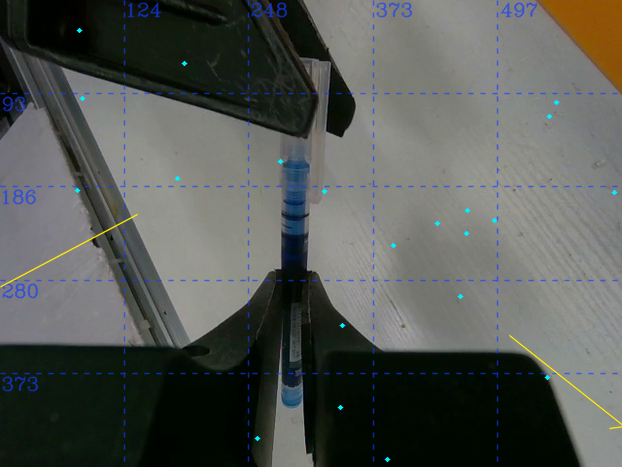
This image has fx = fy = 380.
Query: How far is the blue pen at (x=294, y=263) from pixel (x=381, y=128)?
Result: Close to 131 mm.
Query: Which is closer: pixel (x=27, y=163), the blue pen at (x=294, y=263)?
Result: The blue pen at (x=294, y=263).
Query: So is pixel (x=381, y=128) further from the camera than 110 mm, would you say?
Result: Yes.
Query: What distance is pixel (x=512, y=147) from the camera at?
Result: Depth: 203 mm.
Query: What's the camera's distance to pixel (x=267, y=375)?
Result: Roughly 107 mm.
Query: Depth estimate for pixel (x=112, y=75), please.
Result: Around 106 mm.
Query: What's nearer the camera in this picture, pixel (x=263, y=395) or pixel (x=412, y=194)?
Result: The closer one is pixel (x=263, y=395).
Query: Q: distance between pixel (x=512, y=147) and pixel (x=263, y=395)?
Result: ~183 mm
